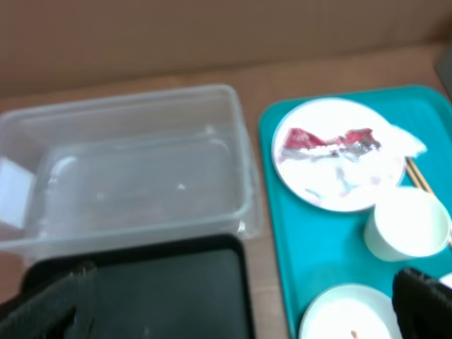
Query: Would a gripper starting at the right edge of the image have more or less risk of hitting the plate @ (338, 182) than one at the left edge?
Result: more
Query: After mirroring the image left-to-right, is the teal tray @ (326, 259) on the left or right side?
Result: left
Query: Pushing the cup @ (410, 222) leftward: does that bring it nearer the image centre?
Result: yes
